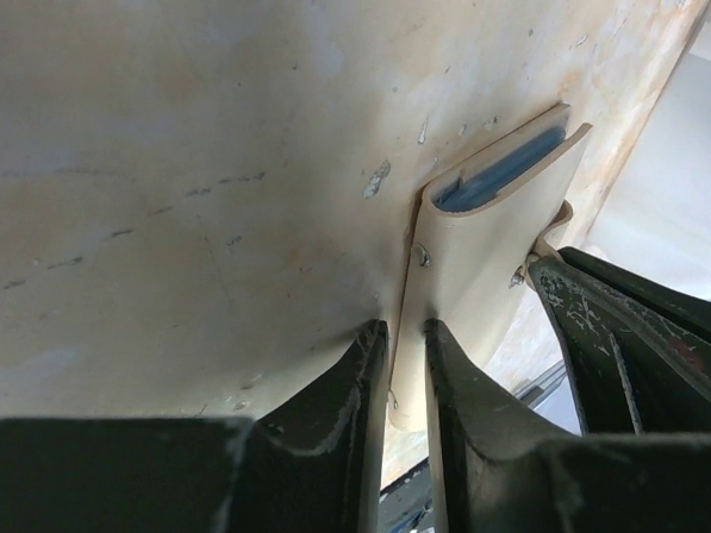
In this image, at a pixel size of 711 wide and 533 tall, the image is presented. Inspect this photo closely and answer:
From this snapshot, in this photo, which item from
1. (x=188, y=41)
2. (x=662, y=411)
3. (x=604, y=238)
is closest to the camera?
(x=188, y=41)

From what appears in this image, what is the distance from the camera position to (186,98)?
0.068 metres

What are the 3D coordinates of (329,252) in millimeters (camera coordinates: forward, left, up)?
(111, 5, 3)

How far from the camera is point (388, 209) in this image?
0.391 ft

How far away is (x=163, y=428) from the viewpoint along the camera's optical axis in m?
0.035

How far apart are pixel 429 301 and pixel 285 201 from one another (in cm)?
6.4

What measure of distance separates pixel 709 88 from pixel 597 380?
0.167 meters

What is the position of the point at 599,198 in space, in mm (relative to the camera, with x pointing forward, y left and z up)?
(274, -136, 38)

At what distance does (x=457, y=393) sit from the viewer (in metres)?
0.089

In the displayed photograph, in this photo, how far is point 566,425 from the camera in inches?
28.72

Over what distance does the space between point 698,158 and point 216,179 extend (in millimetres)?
256

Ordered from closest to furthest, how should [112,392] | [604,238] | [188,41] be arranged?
[188,41] → [112,392] → [604,238]

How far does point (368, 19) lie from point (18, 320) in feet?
0.216

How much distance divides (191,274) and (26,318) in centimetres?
2.3

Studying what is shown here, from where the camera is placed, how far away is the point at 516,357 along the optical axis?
35.2cm

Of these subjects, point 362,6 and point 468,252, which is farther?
point 468,252

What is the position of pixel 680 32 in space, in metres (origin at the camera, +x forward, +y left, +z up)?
(0.215, -0.145, 0.105)

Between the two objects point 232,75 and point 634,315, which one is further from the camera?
point 634,315

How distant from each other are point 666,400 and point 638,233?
0.168 meters

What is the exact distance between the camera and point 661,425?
13.5 centimetres

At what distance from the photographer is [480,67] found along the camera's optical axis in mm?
114

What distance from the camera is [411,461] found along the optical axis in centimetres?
28.3

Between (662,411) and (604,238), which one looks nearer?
(662,411)
